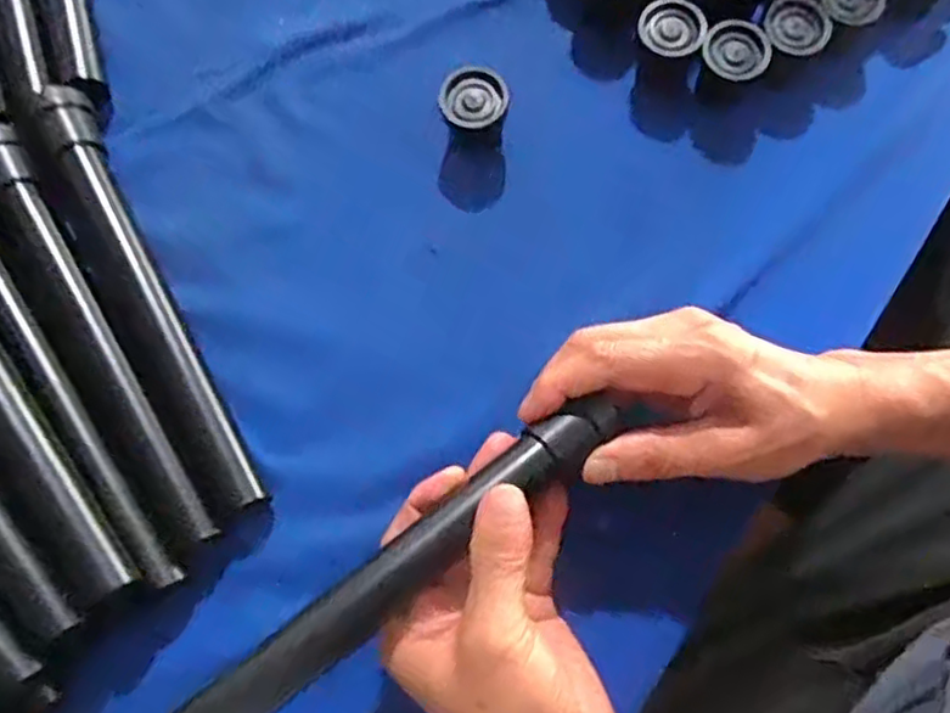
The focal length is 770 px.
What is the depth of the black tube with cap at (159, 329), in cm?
39.8
